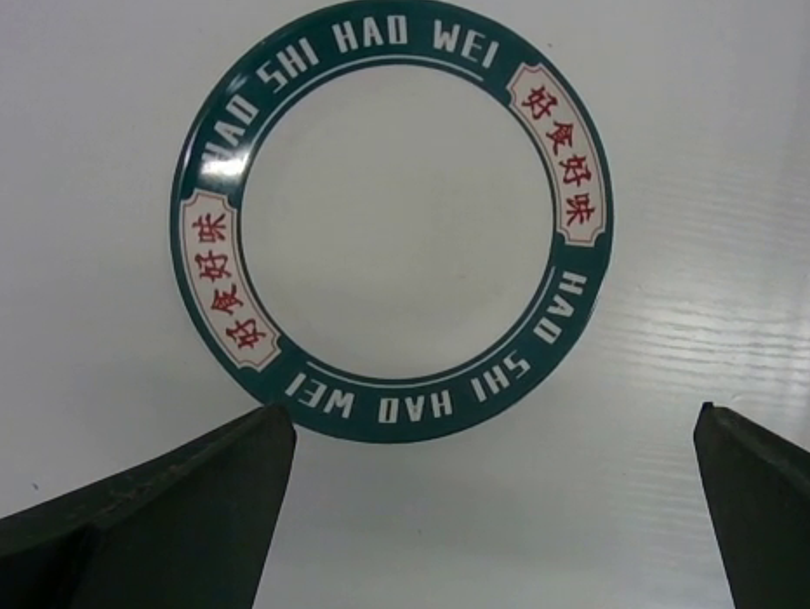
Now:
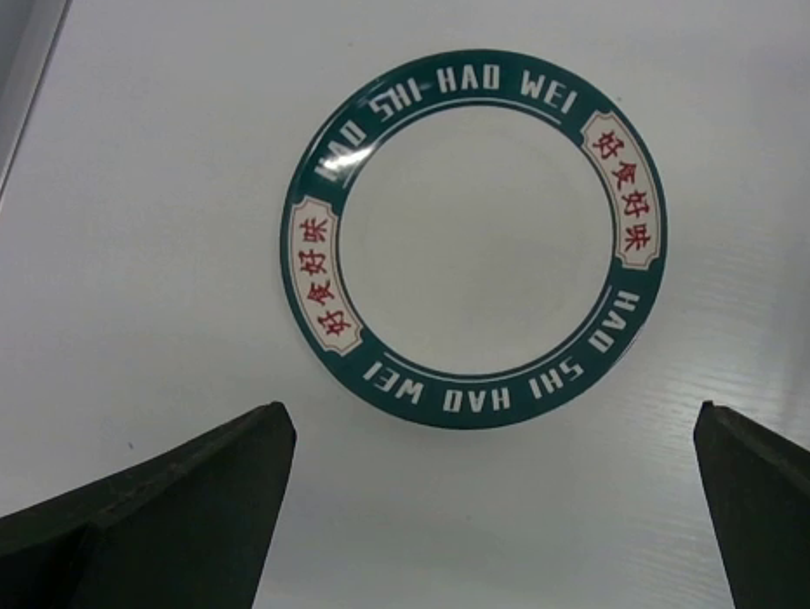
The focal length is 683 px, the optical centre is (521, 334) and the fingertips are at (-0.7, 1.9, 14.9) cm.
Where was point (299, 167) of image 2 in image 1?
[183, 156]
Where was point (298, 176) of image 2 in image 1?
[183, 166]
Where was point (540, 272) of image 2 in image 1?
[473, 257]
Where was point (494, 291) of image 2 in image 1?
[424, 282]
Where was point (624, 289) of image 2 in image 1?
[570, 270]
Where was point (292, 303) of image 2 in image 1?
[195, 316]
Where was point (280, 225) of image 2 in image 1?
[169, 226]
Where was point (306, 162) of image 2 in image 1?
[191, 149]
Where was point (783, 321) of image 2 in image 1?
[747, 289]
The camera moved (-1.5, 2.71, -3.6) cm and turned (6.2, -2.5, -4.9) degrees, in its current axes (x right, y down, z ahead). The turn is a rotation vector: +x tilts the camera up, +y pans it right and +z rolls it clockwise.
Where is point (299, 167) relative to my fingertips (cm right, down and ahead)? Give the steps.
Match in image 1: (183, 156)
Lens distortion: small
Without the rotation = (183, 156) rotated by (-6.2, 2.5, 4.9) degrees = (239, 210)
Disparity in x = 239 − 299 = -60 px
Pixels from centre = 239 − 521 = -282 px
Depth = (focal length × move right − pixels from centre × move ahead) ÷ disparity = (683 × (-1.5) − (-282) × (-3.6)) ÷ (-60) = (-1024.5 − 1015.2) ÷ (-60) = -2039.7 ÷ (-60) = 34.0 cm
Right of the camera = (x − centre x) × depth ÷ focal length = (299 − 521) × 34.0 ÷ 683 = -11.1 cm
Down from the camera = (y − centre y) × depth ÷ focal length = (167 − 334) × 34.0 ÷ 683 = -8.3 cm
Offset = (right, down, depth) − fingertips = (-11.1, -8.3, 34.0) − (-0.7, 1.9, 14.9) = (-10.4, -10.2, 19.1) cm
Would closing now pinch that exact spot? no
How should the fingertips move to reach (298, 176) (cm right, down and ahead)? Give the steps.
Match in image 1: (183, 166)
Lens distortion: small
Without the rotation = (183, 166) rotated by (-6.2, 2.5, 4.9) degrees = (238, 219)
Disparity in x = 238 − 298 = -60 px
Pixels from centre = 238 − 521 = -283 px
Depth = (focal length × move right − pixels from centre × move ahead) ÷ disparity = (683 × (-1.5) − (-283) × (-3.6)) ÷ (-60) = (-1024.5 − 1018.8) ÷ (-60) = -2043.3 ÷ (-60) = 34.1 cm
Right of the camera = (x − centre x) × depth ÷ focal length = (298 − 521) × 34.1 ÷ 683 = -11.1 cm
Down from the camera = (y − centre y) × depth ÷ focal length = (176 − 334) × 34.1 ÷ 683 = -7.9 cm
Offset = (right, down, depth) − fingertips = (-11.1, -7.9, 34.1) − (-0.7, 1.9, 14.9) = (-10.4, -9.8, 19.2) cm
Would closing now pinch that exact spot? no
